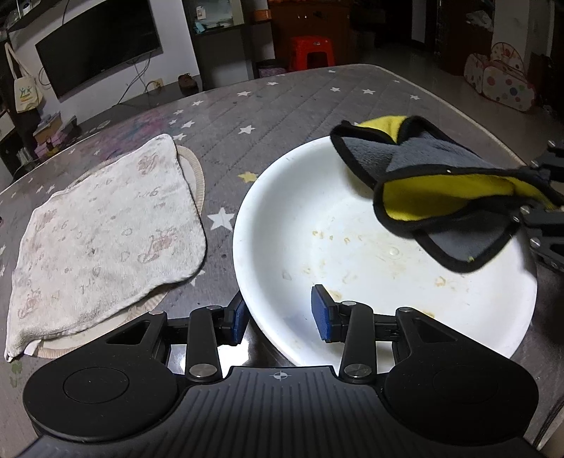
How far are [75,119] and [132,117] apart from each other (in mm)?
2067

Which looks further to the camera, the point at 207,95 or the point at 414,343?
the point at 207,95

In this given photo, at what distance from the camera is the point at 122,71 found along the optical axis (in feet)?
5.174

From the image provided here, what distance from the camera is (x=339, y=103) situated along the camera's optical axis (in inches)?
14.53

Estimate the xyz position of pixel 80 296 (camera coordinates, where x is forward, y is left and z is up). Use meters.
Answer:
(0.195, 0.194, -0.062)

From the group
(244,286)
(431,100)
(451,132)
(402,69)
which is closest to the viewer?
(244,286)

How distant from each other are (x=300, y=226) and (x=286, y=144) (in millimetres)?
139

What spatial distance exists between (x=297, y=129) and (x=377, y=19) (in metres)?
4.348

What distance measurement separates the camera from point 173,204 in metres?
0.258

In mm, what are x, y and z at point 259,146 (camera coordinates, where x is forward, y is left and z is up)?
(306, 25, 103)

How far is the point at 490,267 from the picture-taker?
15.7 centimetres

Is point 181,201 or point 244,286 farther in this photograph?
point 181,201

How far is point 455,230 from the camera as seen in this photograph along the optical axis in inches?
6.91

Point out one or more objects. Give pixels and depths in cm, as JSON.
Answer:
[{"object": "white bowl", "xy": [370, 254], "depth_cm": 19.0}, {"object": "pale towel", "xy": [106, 226], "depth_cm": 25.3}]

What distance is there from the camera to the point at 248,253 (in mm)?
161

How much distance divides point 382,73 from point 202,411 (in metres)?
0.627

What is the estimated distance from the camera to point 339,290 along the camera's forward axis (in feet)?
0.571

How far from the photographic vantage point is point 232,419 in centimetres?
4.4
